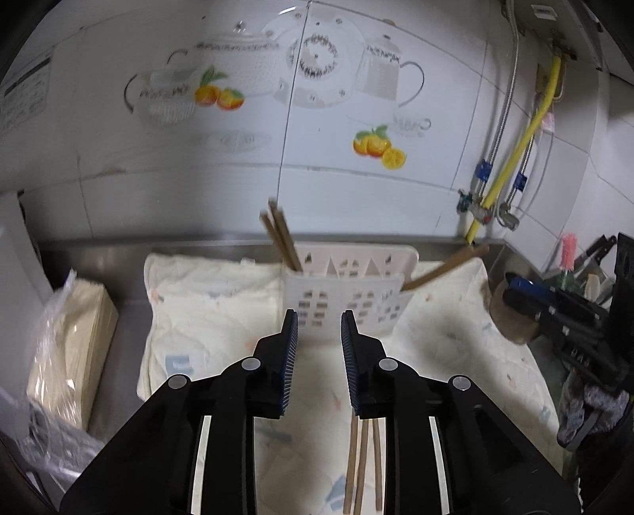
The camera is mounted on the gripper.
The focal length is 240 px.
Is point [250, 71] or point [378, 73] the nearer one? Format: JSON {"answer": "point [250, 71]"}
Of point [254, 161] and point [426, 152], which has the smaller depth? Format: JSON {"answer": "point [254, 161]"}
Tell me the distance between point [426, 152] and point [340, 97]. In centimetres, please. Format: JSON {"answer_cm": 17.9}
